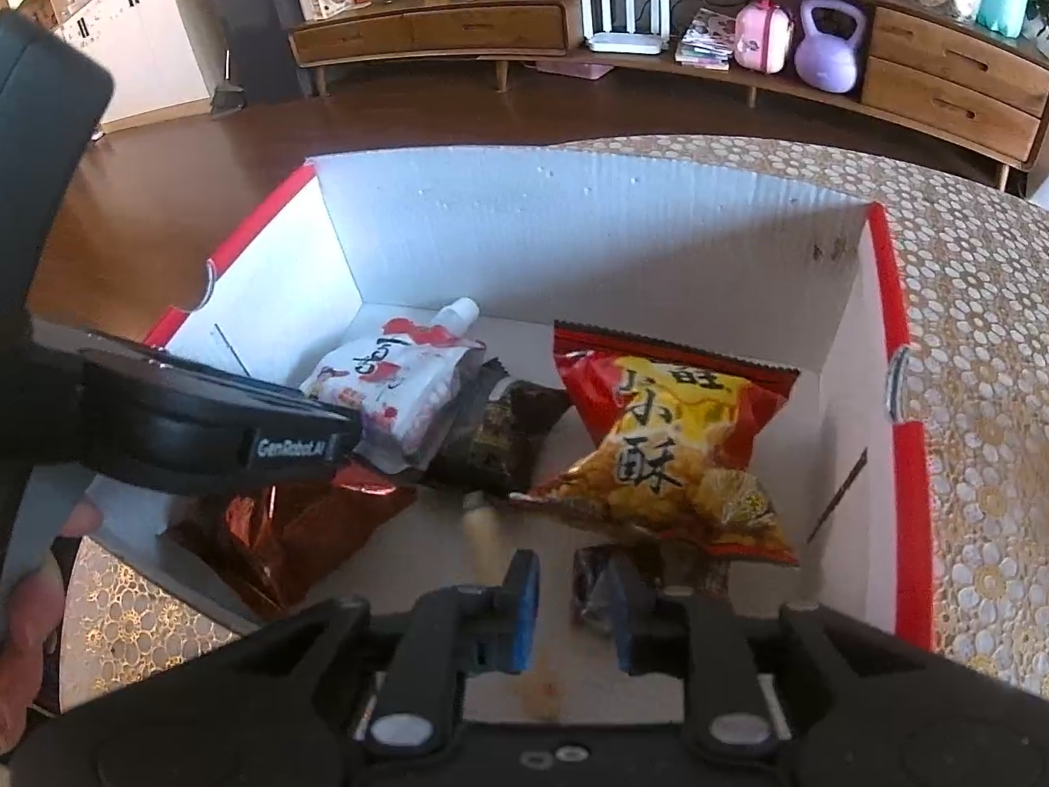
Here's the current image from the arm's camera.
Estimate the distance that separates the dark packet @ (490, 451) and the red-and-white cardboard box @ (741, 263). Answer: 13.9 cm.
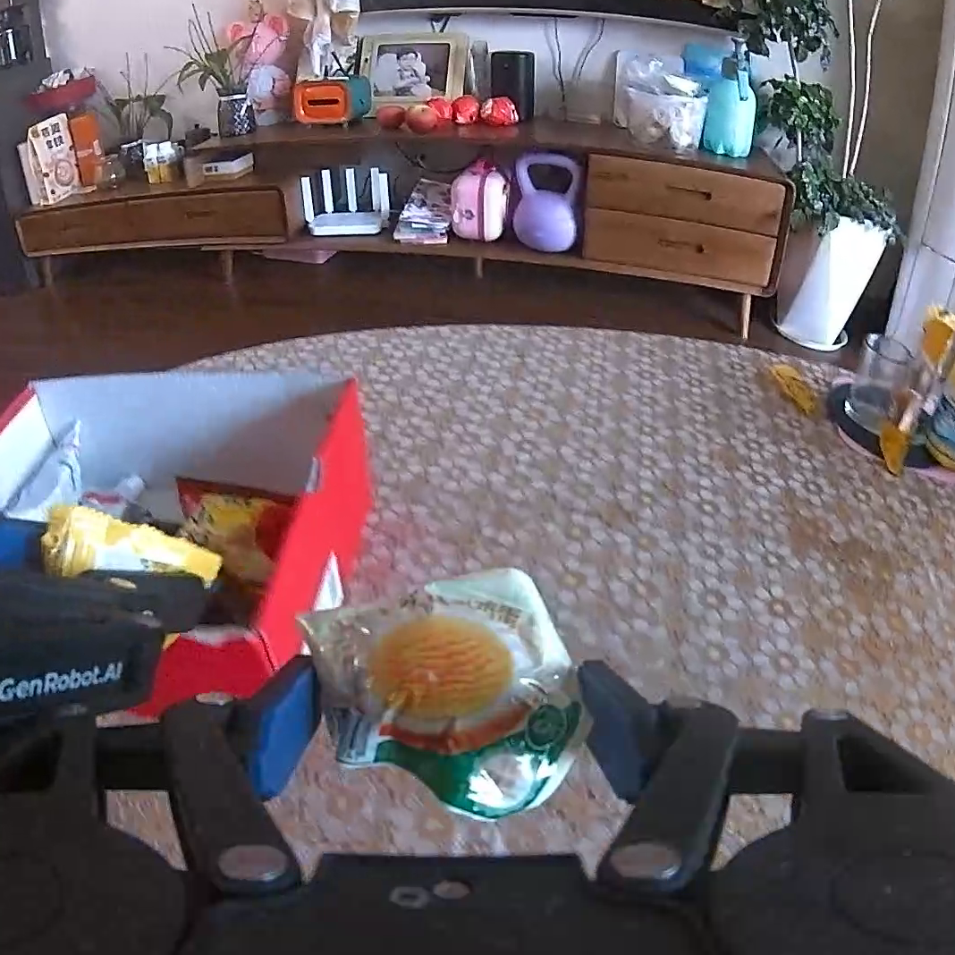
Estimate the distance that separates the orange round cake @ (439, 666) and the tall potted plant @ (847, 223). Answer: 170.5 cm.
